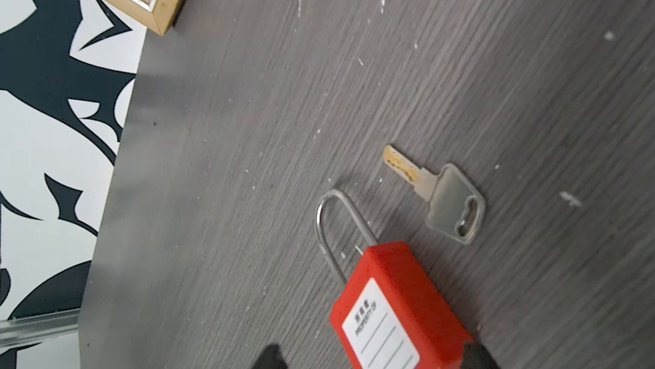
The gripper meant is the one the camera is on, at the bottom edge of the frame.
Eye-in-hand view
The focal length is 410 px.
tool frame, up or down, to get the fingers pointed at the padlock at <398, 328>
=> Down
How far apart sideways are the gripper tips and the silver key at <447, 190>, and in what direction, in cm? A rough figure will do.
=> Right: 3 cm
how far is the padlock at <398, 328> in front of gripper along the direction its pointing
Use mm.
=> 32 mm
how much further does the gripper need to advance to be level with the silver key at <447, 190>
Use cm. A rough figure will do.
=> 6 cm
